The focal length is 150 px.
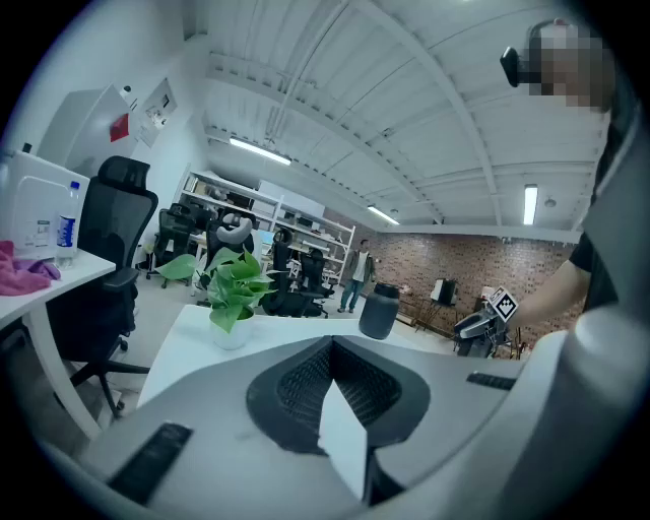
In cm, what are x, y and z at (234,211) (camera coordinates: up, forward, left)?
(42.0, 121.9, 83.7)

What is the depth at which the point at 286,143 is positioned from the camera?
2.59 m

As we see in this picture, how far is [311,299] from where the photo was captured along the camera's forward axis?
1413 millimetres

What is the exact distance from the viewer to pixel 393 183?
10.124 ft

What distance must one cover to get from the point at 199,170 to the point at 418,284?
6.37 meters

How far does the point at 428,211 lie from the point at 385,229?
1868mm

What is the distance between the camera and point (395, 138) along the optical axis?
6.100 feet

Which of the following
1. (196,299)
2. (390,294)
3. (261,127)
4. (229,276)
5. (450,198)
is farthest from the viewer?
(450,198)

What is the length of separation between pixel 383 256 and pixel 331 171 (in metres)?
3.30

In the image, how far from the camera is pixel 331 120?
1811 mm

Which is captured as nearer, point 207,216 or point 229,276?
point 229,276

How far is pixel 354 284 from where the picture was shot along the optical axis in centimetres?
323.2

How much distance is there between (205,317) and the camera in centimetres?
34.5

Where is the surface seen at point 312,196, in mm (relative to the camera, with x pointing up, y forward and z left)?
(1702, 4012, 418)

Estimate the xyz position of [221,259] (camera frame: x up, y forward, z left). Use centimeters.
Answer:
(-0.2, 20.7, 16.1)

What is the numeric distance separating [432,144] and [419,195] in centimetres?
145.6

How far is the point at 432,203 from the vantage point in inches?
130.80

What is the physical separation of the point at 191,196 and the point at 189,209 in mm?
1138

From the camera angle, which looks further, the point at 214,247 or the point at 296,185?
the point at 296,185

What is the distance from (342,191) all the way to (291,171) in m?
1.42

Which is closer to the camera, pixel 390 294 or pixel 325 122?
pixel 390 294

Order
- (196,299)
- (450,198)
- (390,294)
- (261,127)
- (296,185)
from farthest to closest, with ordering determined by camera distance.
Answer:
(296,185) → (450,198) → (261,127) → (196,299) → (390,294)

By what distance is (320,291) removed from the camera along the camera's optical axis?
7.835 ft
